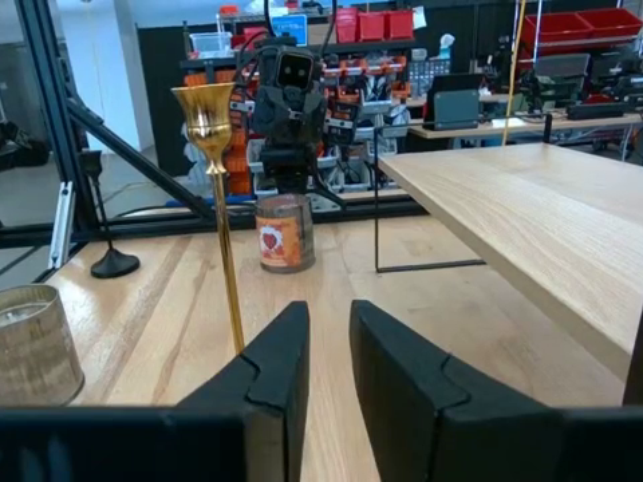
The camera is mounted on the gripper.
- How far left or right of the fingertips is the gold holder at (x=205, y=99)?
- Measured left/right from the fingertips, the gold holder at (x=205, y=99) sits 2.0 inches left.
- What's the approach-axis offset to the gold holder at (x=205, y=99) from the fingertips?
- The approach depth from the fingertips to the gold holder at (x=205, y=99) is about 5.1 inches.
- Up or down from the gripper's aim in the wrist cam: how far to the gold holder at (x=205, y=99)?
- Seen from the wrist camera, the gold holder at (x=205, y=99) sits off the gripper axis vertically, at 1.9 inches up.
